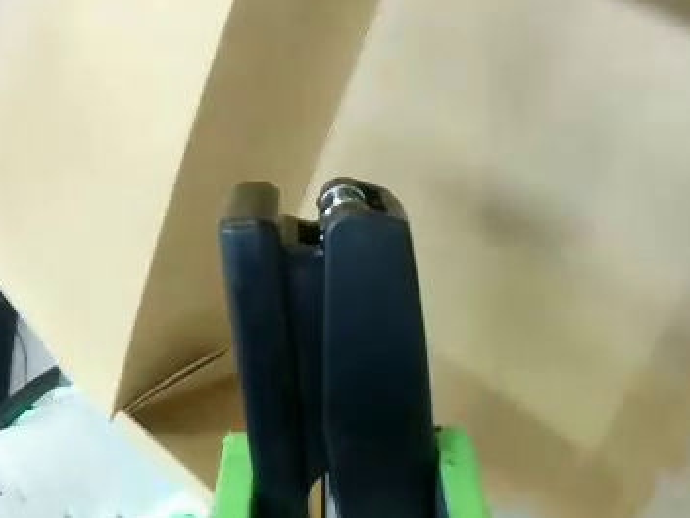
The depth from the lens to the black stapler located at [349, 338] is 12 cm.
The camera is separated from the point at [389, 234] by 12 cm.
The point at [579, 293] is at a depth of 26 cm.
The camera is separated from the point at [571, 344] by 26 cm.
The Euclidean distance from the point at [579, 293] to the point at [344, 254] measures 16 cm.
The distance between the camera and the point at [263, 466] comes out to 13 cm.
